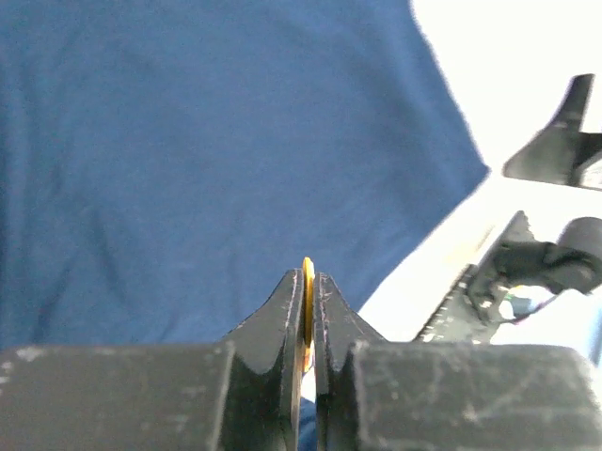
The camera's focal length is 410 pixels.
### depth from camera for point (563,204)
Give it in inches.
27.9

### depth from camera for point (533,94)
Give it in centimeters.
68.9

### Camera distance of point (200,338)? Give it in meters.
0.319

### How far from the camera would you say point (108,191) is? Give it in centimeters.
29.0

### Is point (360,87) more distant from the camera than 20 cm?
yes

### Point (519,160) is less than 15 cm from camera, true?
no

